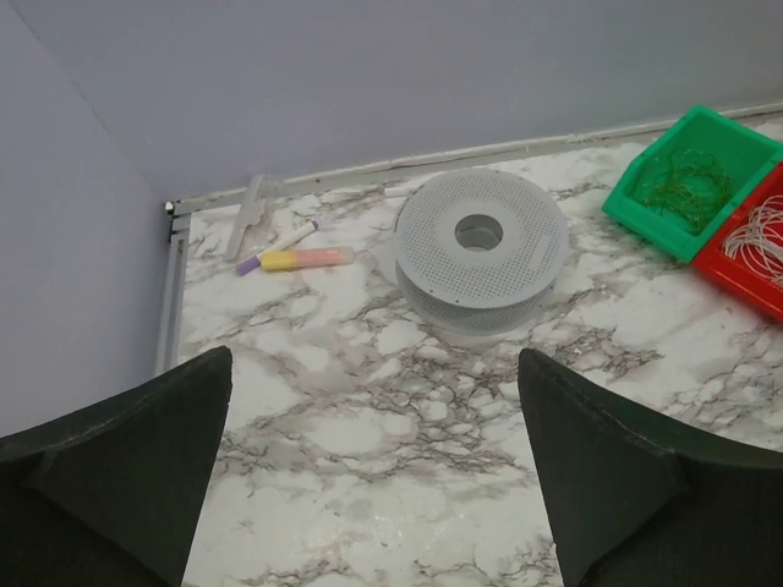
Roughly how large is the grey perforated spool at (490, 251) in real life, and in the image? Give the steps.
Physical size ~ 18.7 cm
Opposite edges: (395, 251), (565, 251)
Size in pixels = 565 - 395 = 170 px
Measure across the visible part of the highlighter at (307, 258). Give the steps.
Physical size ~ 11.8 cm
Opposite edges: (261, 262), (354, 255)
Size in pixels = sqrt((354 - 261)**2 + (262 - 255)**2) = 93 px
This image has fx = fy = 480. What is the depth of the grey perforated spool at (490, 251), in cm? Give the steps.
Depth = focal length * physical size / size in pixels = 480 * 18.7 / 170 = 52.8 cm
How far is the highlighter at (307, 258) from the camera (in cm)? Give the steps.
Depth = focal length * physical size / size in pixels = 480 * 11.8 / 93 = 60.9 cm
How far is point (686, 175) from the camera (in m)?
0.639
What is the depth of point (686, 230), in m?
0.598
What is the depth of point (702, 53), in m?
0.630
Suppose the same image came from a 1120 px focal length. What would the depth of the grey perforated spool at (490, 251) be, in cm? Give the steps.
Depth = focal length * physical size / size in pixels = 1120 * 18.7 / 170 = 123.2 cm
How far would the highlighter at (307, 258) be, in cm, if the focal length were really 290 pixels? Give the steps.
Depth = focal length * physical size / size in pixels = 290 * 11.8 / 93 = 36.8 cm
